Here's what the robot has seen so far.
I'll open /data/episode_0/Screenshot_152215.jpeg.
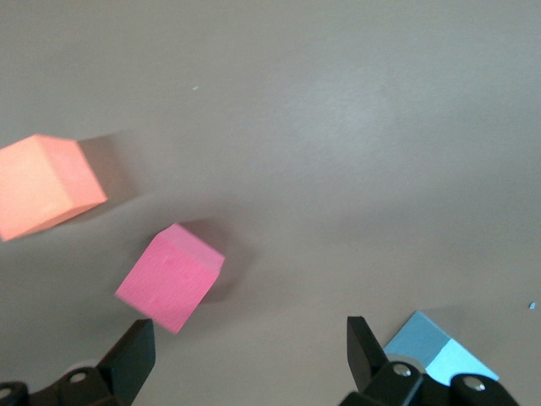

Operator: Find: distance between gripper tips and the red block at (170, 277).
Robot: 12.0 cm
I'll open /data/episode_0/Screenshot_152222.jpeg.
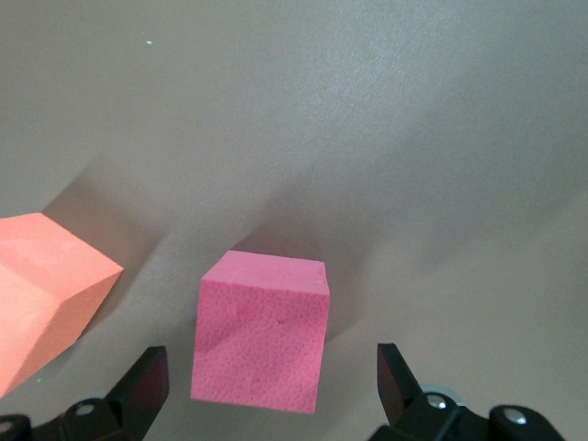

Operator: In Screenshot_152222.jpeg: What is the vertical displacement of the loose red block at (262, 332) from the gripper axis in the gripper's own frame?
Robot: 0.9 cm up
